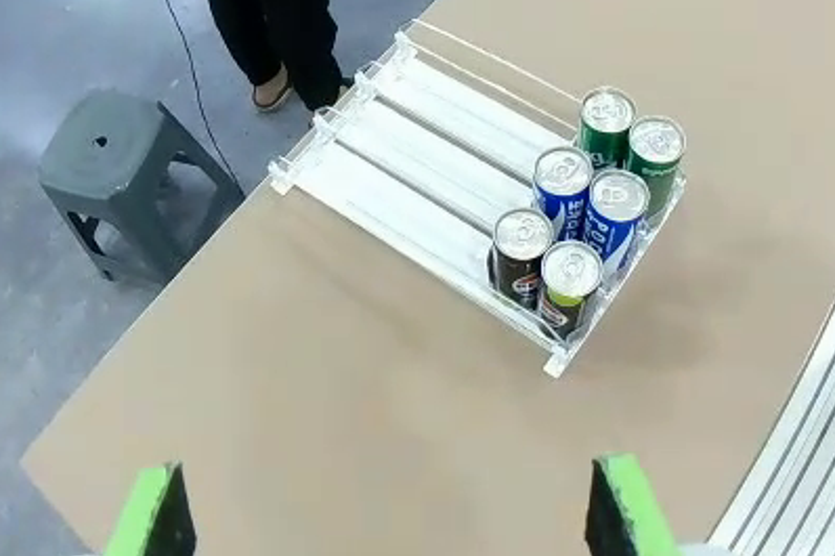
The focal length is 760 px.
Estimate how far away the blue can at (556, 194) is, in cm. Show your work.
True size ≈ 4.5 cm
Endpoints: (536, 194), (588, 194)
Size in the image = 588 - 536 = 52 px
Distance from the camera = focal length · true size / size in the image = 760 · 4.5 / 52 = 65.8 cm
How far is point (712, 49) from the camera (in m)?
0.849
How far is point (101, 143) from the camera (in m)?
1.517
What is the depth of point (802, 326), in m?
0.684
